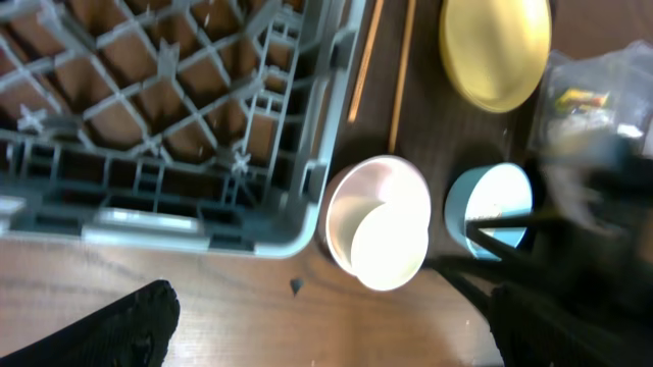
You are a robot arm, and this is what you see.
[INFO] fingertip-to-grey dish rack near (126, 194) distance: 22.5 centimeters
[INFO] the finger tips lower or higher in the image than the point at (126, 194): lower
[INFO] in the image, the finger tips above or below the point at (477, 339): above
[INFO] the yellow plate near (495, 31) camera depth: 40.6 centimeters
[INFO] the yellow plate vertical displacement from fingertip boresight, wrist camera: 6.3 centimeters up
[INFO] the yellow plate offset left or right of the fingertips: 20.5 centimeters right
